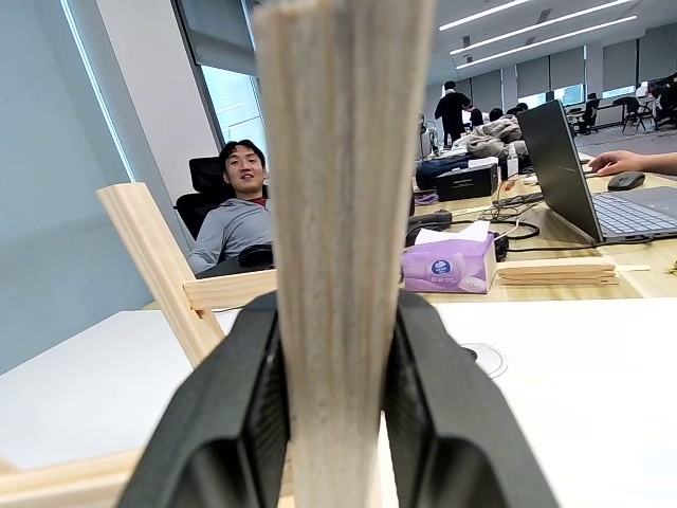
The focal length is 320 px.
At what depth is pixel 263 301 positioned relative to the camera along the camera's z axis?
7.8 cm

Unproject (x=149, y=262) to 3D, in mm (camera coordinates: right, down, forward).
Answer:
(-107, -6, 182)

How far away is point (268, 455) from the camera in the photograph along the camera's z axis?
0.201 ft

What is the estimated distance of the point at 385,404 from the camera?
75mm

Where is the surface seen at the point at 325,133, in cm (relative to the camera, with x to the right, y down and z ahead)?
(-0.2, -2.2, 5.2)

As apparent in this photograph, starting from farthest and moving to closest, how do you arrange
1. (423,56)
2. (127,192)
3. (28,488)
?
1. (127,192)
2. (28,488)
3. (423,56)

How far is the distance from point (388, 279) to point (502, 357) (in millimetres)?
255

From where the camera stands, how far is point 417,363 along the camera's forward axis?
0.061 metres

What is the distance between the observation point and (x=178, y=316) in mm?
192

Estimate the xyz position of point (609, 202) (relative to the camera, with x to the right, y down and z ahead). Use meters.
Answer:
(0.514, -0.133, 0.607)

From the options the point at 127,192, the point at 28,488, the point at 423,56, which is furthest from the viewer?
the point at 127,192

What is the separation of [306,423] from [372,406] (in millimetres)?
16

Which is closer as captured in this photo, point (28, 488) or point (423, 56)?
point (423, 56)

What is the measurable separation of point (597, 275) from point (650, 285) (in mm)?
49

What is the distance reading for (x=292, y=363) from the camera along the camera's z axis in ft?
0.222

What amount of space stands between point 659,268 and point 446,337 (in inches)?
18.74

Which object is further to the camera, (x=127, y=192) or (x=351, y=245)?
(x=127, y=192)

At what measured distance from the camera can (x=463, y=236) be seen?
1.453ft

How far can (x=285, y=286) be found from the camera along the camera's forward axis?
0.062 metres

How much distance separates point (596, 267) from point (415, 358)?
436mm

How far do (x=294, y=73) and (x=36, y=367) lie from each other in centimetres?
64.5

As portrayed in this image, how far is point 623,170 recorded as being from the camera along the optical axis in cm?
81.5
